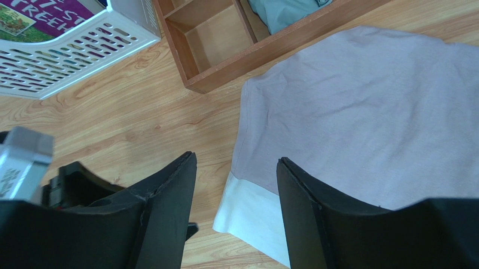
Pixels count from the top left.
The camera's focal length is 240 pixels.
whats the distance to the wooden tray located at (222, 42) from the gripper fingers
A rough figure will do.
=> 8 inches
whats the distance to the grey cloth located at (361, 108) from the gripper fingers
A rough figure will do.
=> 7 inches
